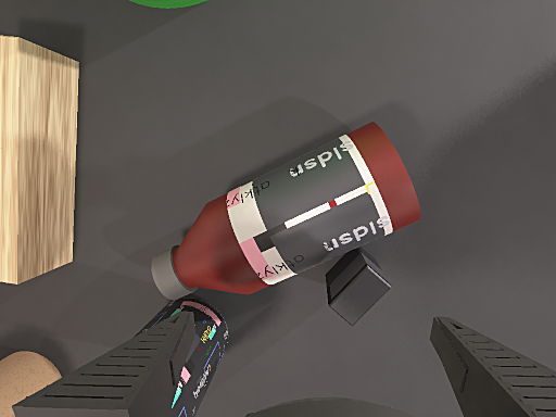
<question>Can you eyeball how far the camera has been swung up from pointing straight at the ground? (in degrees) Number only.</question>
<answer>10</answer>
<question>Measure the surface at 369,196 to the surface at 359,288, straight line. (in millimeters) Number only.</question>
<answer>49</answer>
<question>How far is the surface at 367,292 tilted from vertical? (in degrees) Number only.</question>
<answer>90</answer>
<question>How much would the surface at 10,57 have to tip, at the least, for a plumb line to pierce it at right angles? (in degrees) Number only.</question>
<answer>1</answer>
